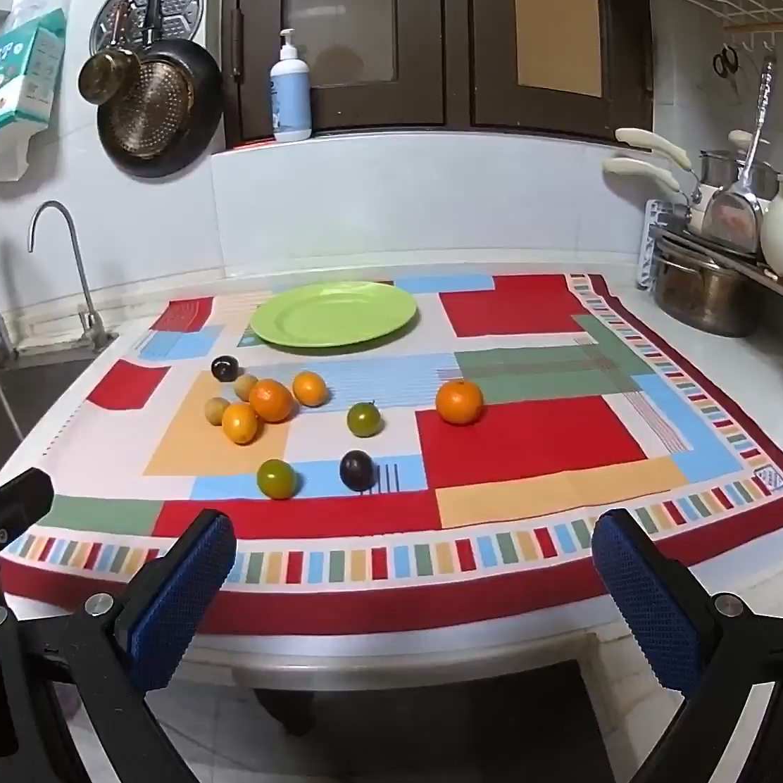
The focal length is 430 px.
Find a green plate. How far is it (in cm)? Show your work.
Pixel: (320, 315)
Opposite edges: (250, 322), (416, 307)
Size in the image = √((416 - 250)² + (322 - 307)²) = 167 px
True size ≈ 21.9 cm
Distance = focal length × true size / size in the image = 430 × 21.9 / 167 = 56.4 cm
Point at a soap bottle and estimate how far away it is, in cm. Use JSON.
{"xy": [288, 74], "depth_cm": 49.6}
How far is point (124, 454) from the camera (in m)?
0.333
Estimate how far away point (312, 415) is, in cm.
38.9
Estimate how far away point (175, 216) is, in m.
0.583
